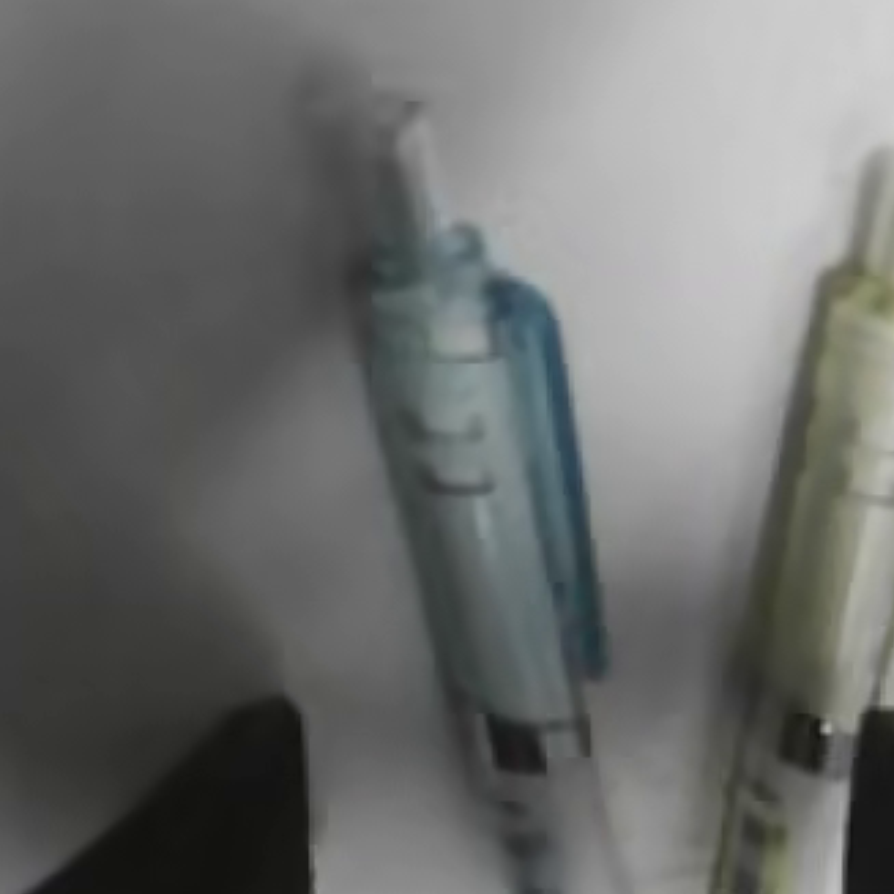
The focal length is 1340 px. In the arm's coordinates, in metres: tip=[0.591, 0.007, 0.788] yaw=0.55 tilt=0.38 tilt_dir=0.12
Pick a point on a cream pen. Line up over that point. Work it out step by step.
Cream pen: pixel (837, 632)
Where the gripper would land: (566, 783)
Offset right in the picture ~ 0.027 m
Offset up in the picture ~ 0.011 m
Picture right, in the arm's axes = (cos(yaw), sin(yaw)) = (cos(0.55), sin(0.55)) = (0.853, 0.523)
Picture up, in the arm's axes = (-sin(yaw), cos(yaw)) = (-0.523, 0.853)
Move = offset right * picture right + offset up * picture up = 0.027 * (0.853, 0.523) + 0.011 * (-0.523, 0.853) = (0.017, 0.024) m
New position = tip + move = (0.591, 0.007) + (0.017, 0.024) = (0.608, 0.031) m
Length of the move = sqrt(0.017**2 + 0.024**2) = 0.029 m
Lined up already (within 0.02 m)? 0.029 >= 0.02, so no
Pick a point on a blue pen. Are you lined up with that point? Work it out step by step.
Blue pen: pixel (490, 662)
Where the gripper would land: (566, 783)
Offset right in the picture ~ -0.006 m
Offset up in the picture ~ 0.014 m
Picture right, in the arm's axes = (cos(yaw), sin(yaw)) = (cos(0.55), sin(0.55)) = (0.853, 0.523)
Picture up, in the arm's axes = (-sin(yaw), cos(yaw)) = (-0.523, 0.853)
Move = offset right * picture right + offset up * picture up = -0.006 * (0.853, 0.523) + 0.014 * (-0.523, 0.853) = (-0.012, 0.009) m
New position = tip + move = (0.591, 0.007) + (-0.012, 0.009) = (0.579, 0.016) m
Length of the move = sqrt((-0.012)**2 + 0.009**2) = 0.015 m
Lined up (within 0.02 m)? 0.015 < 0.02, so yes
